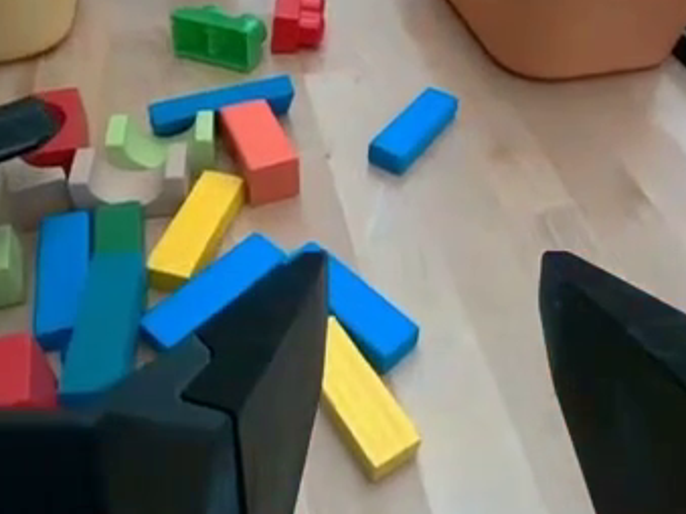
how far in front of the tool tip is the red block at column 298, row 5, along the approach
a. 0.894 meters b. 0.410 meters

b

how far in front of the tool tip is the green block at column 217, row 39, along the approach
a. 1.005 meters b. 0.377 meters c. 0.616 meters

b

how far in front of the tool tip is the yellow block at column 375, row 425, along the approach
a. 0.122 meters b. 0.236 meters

a

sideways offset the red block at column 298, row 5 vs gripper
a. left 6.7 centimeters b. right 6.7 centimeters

a

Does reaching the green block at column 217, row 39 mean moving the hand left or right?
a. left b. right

a

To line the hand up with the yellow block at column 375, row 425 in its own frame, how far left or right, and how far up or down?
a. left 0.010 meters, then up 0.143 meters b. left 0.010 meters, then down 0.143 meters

b

